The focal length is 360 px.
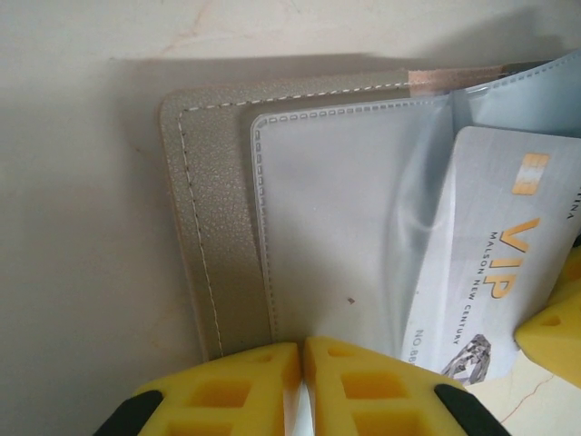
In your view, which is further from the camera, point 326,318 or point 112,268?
point 326,318

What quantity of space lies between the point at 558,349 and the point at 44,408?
135mm

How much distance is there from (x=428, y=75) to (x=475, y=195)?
33mm

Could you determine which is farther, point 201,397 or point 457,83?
point 457,83

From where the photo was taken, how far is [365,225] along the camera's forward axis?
8.6 centimetres

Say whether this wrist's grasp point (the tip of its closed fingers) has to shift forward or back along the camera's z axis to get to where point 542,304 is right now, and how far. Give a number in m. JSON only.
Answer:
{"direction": "forward", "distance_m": 0.022}

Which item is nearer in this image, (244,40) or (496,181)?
(244,40)

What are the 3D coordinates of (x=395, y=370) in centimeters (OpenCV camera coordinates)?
(2.0, 3.0, 6.9)

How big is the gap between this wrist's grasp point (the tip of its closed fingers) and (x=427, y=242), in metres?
0.04

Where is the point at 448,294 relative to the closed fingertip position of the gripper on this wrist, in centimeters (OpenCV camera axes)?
(4.3, -1.3, 0.7)

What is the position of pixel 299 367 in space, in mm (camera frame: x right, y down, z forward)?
(2, 36, 86)

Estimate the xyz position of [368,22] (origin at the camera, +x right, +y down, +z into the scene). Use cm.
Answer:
(1.8, -4.5, 8.2)

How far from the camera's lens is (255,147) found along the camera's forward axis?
7.1 centimetres

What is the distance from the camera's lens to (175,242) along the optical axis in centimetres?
7.1

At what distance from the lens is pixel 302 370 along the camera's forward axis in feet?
0.29

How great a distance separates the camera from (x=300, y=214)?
78mm

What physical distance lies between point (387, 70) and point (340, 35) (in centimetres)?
1.5

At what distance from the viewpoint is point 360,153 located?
8.1 cm

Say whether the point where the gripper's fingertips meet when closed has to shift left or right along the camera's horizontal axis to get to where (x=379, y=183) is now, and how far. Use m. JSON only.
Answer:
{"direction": "right", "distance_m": 0.019}

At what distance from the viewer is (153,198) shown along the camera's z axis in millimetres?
68

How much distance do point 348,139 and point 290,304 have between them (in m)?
0.04

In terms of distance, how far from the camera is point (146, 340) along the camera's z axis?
7.2 centimetres

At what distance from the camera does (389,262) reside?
92 mm
